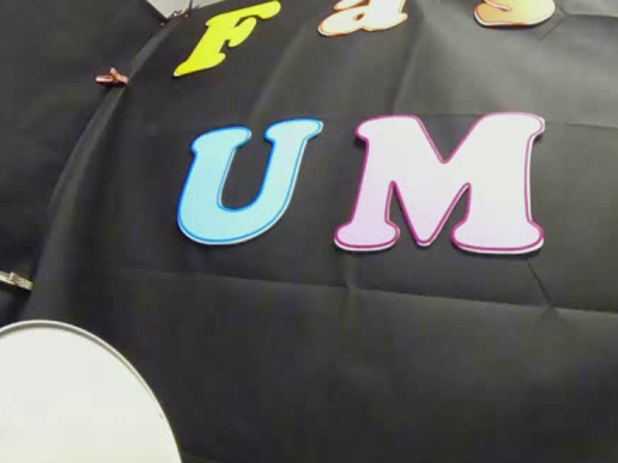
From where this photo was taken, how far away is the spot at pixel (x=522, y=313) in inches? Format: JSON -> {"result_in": 24.5}
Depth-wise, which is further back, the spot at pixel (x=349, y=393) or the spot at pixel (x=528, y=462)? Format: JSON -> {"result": "spot at pixel (x=349, y=393)"}
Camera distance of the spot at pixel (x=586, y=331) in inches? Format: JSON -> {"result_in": 22.3}
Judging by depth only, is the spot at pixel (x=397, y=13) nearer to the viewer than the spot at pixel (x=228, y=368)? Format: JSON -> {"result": false}
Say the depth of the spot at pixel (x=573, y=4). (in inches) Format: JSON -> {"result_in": 35.7}
